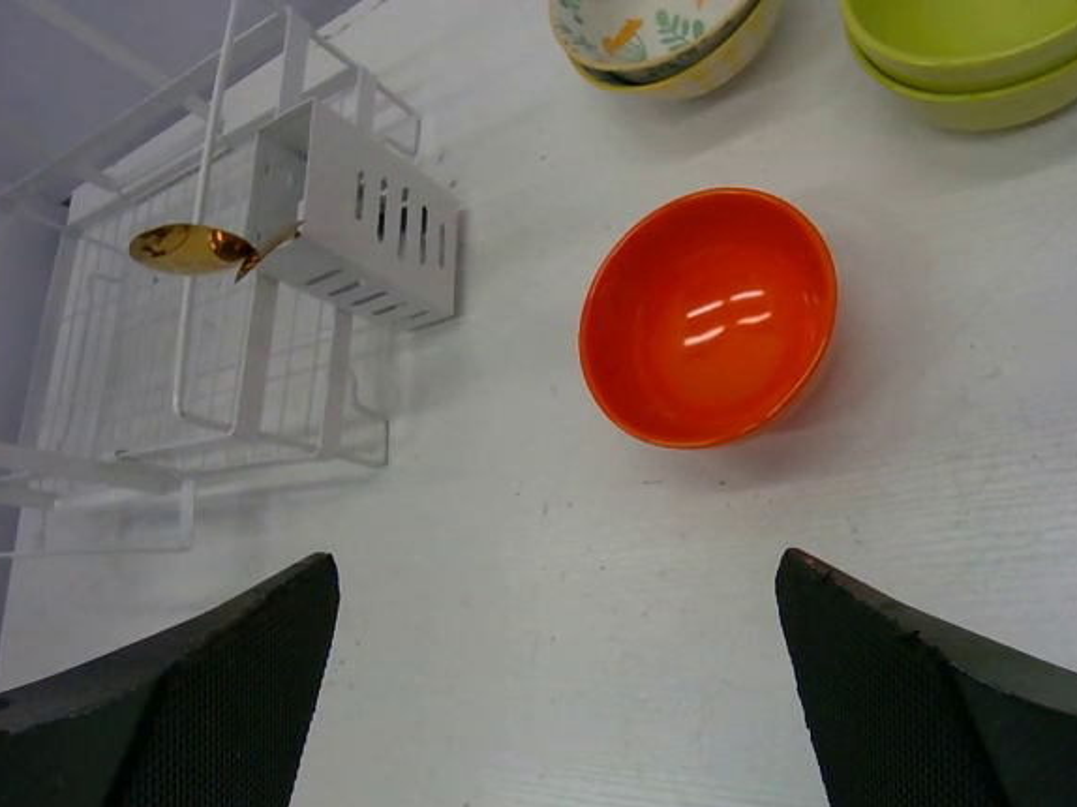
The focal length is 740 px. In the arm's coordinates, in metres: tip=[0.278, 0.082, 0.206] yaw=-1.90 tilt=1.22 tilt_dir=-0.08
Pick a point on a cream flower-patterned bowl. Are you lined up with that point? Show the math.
Cream flower-patterned bowl: pixel (644, 42)
Going straight down, the gripper lands at: (822, 606)
Error right in the picture ≈ -0.057 m
Error up in the picture ≈ 0.290 m
Picture right, in the arm's axes = (cos(yaw), sin(yaw)) = (cos(-1.90), sin(-1.90)) = (-0.323, -0.946)
Picture up, in the arm's axes = (-sin(yaw), cos(yaw)) = (0.946, -0.323)
Move = error right * picture right + error up * picture up = -0.057 * (-0.323, -0.946) + 0.290 * (0.946, -0.323) = (0.293, -0.040) m
New position = tip + move = (0.278, 0.082) + (0.293, -0.040) = (0.571, 0.042) m
Length of the move = sqrt(0.293^2 + (-0.040)^2) = 0.296 m
Lined up (within 0.02 m)? 0.296 >= 0.02, so no
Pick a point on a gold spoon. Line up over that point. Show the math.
Gold spoon: pixel (181, 248)
Going straight down, the gripper lands at: (822, 606)
Error right in the picture ≈ -0.209 m
Error up in the picture ≈ 0.148 m
Picture right, in the arm's axes = (cos(yaw), sin(yaw)) = (cos(-1.90), sin(-1.90)) = (-0.323, -0.946)
Picture up, in the arm's axes = (-sin(yaw), cos(yaw)) = (0.946, -0.323)
Move = error right * picture right + error up * picture up = -0.209 * (-0.323, -0.946) + 0.148 * (0.946, -0.323) = (0.208, 0.150) m
New position = tip + move = (0.278, 0.082) + (0.208, 0.150) = (0.486, 0.232) m
Length of the move = sqrt(0.208^2 + 0.150^2) = 0.256 m
Lined up to begin with (within 0.02 m)? 0.256 >= 0.02, so no
